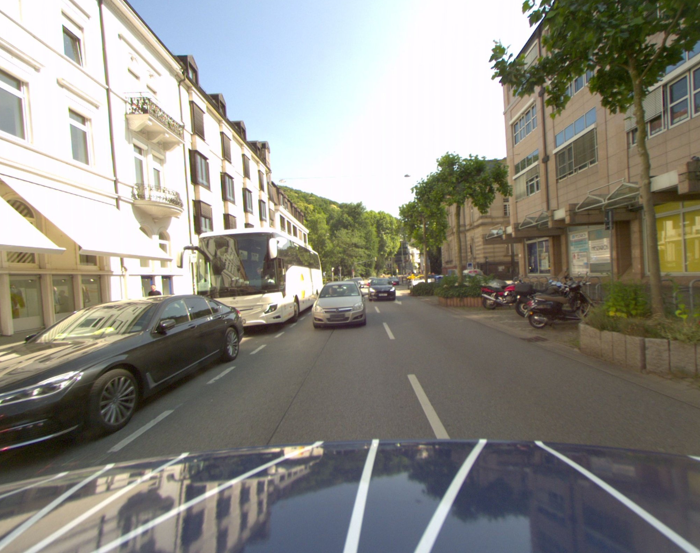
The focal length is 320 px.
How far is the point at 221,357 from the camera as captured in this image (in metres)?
6.43

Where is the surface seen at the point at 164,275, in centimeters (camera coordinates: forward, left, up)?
(1764, 960, 1)

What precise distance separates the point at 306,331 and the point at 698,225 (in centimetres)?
1610

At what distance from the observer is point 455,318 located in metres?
11.6

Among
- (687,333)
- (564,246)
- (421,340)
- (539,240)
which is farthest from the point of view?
(539,240)

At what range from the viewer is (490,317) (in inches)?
440

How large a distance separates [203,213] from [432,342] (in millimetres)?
19407

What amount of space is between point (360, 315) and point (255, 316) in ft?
10.2

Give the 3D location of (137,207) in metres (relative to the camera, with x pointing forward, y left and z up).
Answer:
(15.81, 9.81, 3.22)

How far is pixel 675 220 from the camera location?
41.7 feet

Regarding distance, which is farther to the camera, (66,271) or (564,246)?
(564,246)

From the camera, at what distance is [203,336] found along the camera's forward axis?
5.75 meters

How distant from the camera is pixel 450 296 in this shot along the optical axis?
14646 millimetres

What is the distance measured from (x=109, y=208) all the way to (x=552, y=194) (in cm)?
2392

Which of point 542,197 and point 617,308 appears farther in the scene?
point 542,197

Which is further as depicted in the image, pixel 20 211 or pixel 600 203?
pixel 600 203

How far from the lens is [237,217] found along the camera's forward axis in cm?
2754

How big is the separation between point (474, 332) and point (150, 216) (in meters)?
16.3

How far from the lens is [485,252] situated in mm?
35964

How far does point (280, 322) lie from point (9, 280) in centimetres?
839

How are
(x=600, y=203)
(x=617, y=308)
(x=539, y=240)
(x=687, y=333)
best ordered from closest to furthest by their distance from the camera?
1. (x=687, y=333)
2. (x=617, y=308)
3. (x=600, y=203)
4. (x=539, y=240)

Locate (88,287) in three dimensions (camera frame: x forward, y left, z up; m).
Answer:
(13.93, 10.55, -0.47)

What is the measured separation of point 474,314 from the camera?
484 inches
